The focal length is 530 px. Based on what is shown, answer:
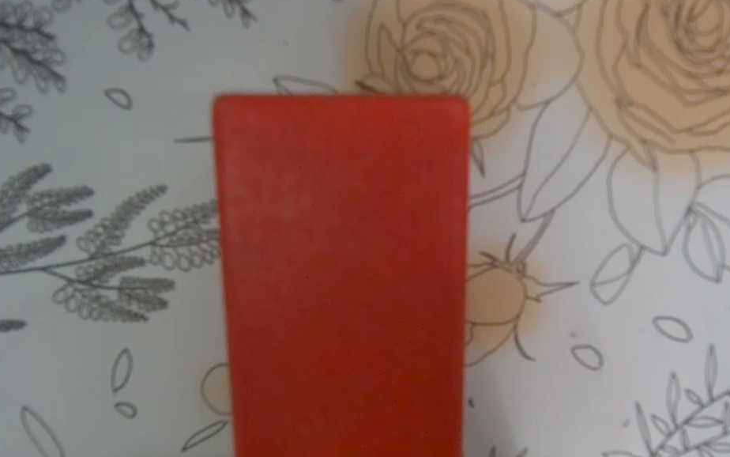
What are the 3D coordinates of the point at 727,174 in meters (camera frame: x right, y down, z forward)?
(0.061, -0.008, 0.088)

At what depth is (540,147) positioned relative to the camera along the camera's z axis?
0.089 metres

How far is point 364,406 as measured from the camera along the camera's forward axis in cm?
6.4

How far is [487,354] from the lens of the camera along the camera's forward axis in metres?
0.093

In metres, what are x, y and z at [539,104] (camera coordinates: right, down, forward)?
(0.029, -0.019, 0.088)

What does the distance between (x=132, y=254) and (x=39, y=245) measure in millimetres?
16

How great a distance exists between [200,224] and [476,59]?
52 millimetres

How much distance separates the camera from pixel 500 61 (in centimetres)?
8.8

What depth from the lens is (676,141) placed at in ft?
0.289

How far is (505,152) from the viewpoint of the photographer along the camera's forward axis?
89mm

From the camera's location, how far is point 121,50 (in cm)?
9.1

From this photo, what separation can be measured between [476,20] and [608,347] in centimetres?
5.7

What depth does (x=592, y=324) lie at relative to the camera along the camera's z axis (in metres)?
0.092

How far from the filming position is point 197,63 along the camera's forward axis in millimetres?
90

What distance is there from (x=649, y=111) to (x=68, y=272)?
101 mm

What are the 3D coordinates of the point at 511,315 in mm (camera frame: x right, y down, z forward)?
(26, 15, 92)

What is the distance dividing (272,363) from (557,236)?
5.3cm

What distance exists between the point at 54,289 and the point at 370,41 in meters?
0.067
